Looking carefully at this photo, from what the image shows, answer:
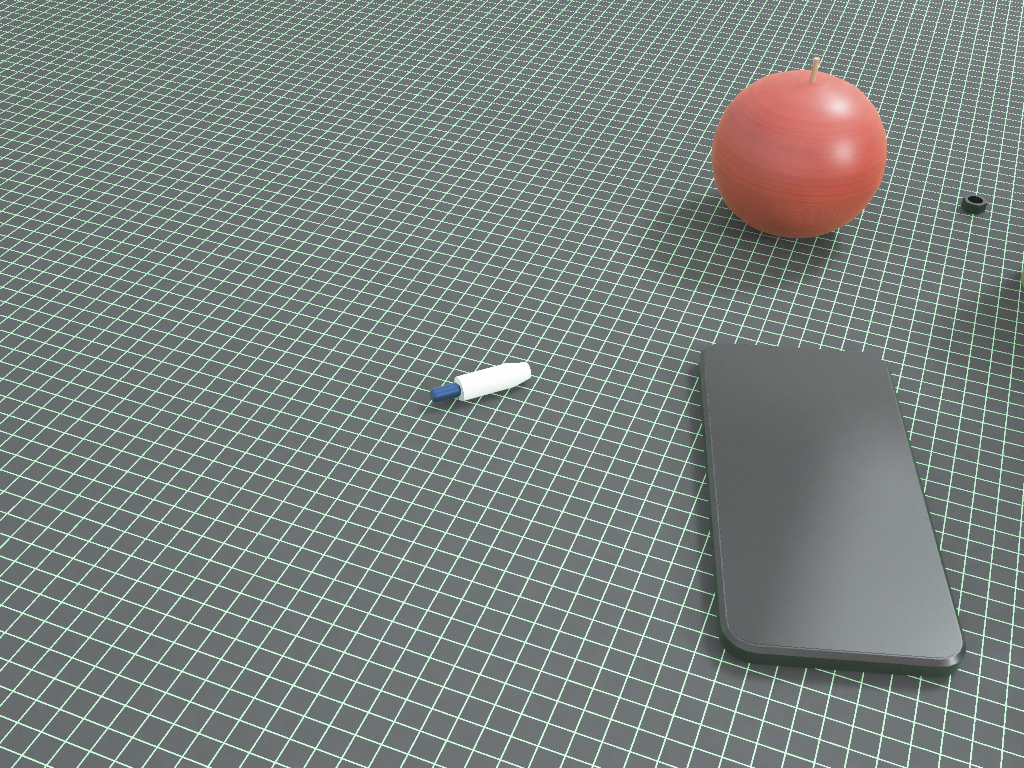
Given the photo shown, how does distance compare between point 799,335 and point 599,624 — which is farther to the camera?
point 799,335

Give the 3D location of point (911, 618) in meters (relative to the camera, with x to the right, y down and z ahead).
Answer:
(0.120, 0.070, 0.358)

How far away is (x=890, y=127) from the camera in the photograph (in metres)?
0.626

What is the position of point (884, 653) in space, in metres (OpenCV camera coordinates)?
(0.108, 0.078, 0.348)

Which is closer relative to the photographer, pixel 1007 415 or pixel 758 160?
pixel 1007 415

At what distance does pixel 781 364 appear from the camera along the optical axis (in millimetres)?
453

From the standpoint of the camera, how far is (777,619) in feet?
1.171

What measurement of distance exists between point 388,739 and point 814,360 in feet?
0.730

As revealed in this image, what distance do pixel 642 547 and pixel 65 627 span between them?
180 millimetres

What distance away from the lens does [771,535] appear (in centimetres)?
38.4

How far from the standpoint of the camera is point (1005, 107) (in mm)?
648

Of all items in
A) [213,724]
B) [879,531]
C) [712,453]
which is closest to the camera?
[213,724]

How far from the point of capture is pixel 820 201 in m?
0.500

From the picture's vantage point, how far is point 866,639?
35.2 cm

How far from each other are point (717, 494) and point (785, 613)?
0.052 m

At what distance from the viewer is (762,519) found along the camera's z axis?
1.276 ft

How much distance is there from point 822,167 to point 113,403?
11.62 inches

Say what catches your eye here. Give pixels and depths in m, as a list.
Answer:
- phone (820, 516): 0.391 m
